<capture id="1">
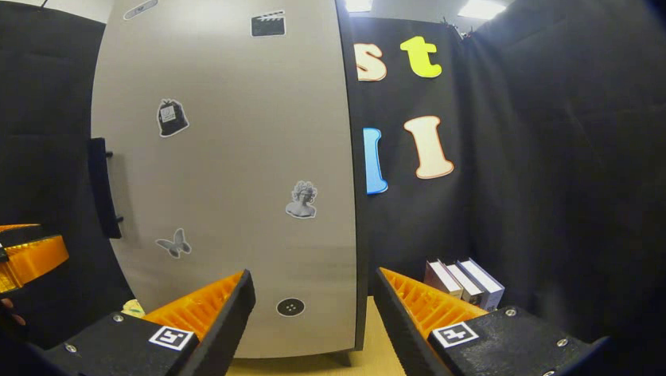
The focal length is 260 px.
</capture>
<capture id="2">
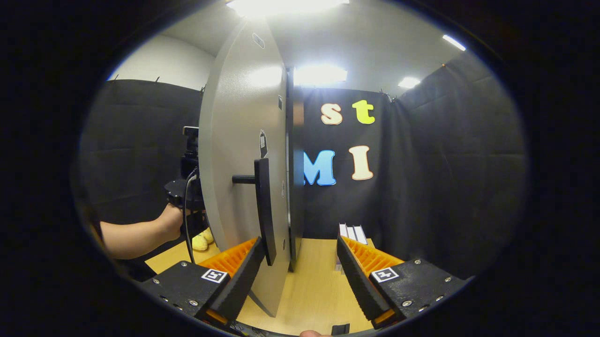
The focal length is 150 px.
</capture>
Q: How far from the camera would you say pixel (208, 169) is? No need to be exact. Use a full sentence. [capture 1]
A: In camera coordinates, pixel (208, 169) has a depth of 12 inches.
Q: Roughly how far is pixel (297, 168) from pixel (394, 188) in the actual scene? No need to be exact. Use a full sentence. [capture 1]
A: Taking depth into account, pixel (297, 168) and pixel (394, 188) are 31 inches apart.
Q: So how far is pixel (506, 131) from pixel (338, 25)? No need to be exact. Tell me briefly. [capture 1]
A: Straight-line distance, pixel (506, 131) to pixel (338, 25): 38 inches.
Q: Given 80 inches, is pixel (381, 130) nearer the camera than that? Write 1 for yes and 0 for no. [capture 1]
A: 1
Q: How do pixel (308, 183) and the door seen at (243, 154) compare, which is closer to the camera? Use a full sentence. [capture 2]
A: Of the two, pixel (308, 183) and the door seen at (243, 154), the one nearest the camera is the door seen at (243, 154).
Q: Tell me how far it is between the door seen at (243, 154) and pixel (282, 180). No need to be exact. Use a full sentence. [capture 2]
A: The distance from the door seen at (243, 154) to pixel (282, 180) is 10 inches.
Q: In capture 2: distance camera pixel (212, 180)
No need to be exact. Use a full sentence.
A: The camera sees pixel (212, 180) at a depth of 5 inches.
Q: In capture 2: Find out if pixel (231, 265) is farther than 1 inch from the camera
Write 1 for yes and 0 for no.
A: 1
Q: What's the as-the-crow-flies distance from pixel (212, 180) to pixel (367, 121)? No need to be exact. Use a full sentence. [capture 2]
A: Pixel (367, 121) lies at a distance from pixel (212, 180) of about 55 inches.
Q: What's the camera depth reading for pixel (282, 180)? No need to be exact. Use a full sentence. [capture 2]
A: From where the picture was taken, pixel (282, 180) is about 17 inches away.
